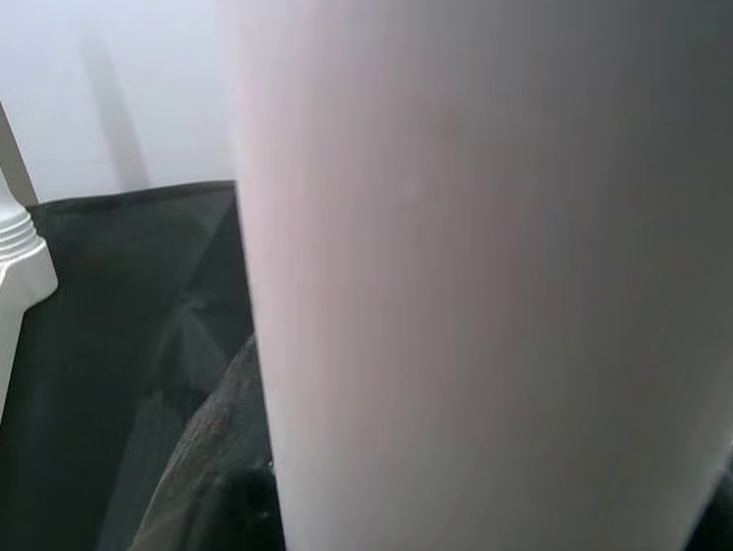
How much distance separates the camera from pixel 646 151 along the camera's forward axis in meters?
0.04

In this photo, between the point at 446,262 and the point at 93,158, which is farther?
the point at 93,158

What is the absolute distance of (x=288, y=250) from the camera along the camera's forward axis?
56mm

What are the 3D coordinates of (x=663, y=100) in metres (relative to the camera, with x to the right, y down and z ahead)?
(0.024, -0.014, 0.041)

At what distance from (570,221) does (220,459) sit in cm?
4.7

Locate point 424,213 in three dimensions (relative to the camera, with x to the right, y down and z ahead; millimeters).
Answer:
(5, -6, 47)

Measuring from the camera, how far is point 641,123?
0.04 m

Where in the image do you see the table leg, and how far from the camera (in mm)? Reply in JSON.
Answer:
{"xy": [508, 262], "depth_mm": 47}

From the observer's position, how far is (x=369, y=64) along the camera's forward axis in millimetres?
44

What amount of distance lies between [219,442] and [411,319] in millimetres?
30

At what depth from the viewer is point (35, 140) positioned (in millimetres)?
531

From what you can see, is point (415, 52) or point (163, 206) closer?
point (415, 52)

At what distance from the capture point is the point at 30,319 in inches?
16.00

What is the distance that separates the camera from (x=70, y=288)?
0.44 m

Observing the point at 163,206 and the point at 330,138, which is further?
the point at 163,206

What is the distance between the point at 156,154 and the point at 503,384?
0.56 meters

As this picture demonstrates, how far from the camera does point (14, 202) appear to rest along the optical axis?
41.0cm

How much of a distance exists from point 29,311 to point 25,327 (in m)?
0.02
